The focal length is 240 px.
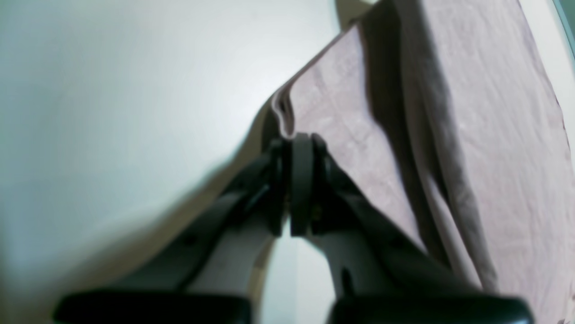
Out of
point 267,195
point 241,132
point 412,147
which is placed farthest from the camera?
point 412,147

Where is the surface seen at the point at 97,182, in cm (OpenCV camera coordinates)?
(-7.5, 0.7, 9.4)

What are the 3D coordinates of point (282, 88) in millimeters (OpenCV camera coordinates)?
(-5, -42, 134)

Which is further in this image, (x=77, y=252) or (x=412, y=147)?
(x=412, y=147)

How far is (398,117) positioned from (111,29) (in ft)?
0.547

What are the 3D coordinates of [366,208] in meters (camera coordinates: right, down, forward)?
(0.023, 0.013, 0.074)

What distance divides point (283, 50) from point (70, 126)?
0.104 metres

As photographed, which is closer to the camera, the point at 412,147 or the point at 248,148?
the point at 248,148

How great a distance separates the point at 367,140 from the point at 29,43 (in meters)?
0.164

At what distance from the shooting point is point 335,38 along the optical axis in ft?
0.499

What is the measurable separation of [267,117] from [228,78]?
0.027 meters

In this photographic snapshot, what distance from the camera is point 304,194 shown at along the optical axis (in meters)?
0.097

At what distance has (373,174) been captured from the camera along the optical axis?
15.7 cm

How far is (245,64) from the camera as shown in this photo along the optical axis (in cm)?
12.5

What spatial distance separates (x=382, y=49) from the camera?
0.532 feet

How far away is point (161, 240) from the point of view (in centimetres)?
10.3

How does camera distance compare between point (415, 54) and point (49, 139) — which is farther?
point (415, 54)

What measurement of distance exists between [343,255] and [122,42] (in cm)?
12.2

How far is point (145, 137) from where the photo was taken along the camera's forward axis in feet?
0.334

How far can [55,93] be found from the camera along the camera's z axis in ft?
0.295

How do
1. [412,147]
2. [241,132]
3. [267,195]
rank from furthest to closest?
[412,147]
[241,132]
[267,195]

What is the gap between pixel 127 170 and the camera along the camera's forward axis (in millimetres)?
98

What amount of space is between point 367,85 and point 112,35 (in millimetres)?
136
